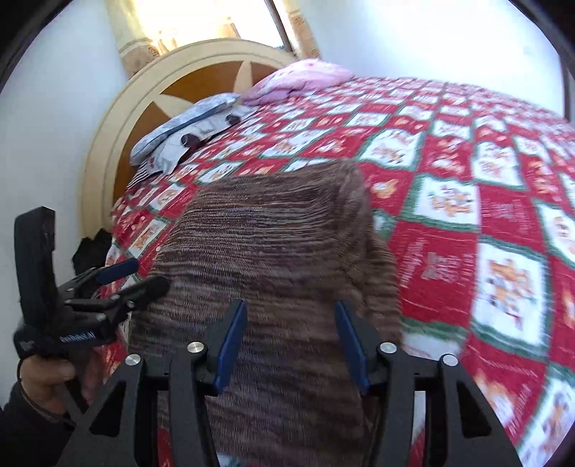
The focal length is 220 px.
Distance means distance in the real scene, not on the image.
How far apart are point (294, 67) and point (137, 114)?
86.3 centimetres

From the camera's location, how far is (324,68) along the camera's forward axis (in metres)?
0.94

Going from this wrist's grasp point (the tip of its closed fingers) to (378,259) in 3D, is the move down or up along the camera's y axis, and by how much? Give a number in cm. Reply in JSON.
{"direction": "up", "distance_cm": 2.8}

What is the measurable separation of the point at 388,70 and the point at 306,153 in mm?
1991

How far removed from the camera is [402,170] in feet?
0.74

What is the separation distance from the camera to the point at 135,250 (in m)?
0.29

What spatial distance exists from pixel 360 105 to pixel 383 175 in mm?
406

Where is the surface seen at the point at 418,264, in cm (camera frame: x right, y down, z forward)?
(9.4, 1.3, 14.1)

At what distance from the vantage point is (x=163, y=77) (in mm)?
699

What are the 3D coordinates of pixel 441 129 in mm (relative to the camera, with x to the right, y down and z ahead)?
(275, -213, 286)

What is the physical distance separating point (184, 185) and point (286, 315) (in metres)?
0.40

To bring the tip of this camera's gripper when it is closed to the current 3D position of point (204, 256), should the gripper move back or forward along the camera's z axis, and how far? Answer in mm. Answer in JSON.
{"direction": "forward", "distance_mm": 33}

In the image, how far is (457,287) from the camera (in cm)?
11.6

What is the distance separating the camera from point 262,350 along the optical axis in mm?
117

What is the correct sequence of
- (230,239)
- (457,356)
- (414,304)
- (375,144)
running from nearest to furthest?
(457,356)
(414,304)
(230,239)
(375,144)

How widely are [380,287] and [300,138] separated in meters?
0.36

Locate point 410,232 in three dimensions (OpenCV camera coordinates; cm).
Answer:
(10.0, -1.1, 16.2)

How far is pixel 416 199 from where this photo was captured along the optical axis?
0.19 metres

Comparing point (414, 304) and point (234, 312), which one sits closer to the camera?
point (234, 312)

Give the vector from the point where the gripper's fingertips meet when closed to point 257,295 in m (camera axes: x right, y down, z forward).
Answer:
(-0.022, -0.005, 0.009)

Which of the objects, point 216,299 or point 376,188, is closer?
point 216,299

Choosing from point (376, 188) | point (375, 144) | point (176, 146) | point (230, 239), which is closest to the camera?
point (230, 239)

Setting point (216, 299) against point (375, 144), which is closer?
point (216, 299)

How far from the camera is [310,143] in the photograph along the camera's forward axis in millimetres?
359

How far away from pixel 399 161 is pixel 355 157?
6.2 cm

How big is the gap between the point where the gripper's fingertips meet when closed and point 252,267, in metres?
0.04

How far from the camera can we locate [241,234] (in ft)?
0.57
